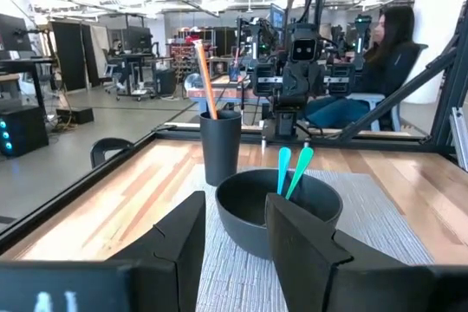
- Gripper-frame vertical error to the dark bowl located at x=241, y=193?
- 13.0cm down
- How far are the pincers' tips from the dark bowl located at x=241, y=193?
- ~29.8cm
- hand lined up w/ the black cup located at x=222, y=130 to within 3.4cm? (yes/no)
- No
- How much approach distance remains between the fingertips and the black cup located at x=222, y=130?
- ~37.8cm
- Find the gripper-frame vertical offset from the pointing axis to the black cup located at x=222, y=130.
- 6.5cm down
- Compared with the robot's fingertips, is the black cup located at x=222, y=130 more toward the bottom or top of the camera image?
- Top
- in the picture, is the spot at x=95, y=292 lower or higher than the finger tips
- Lower
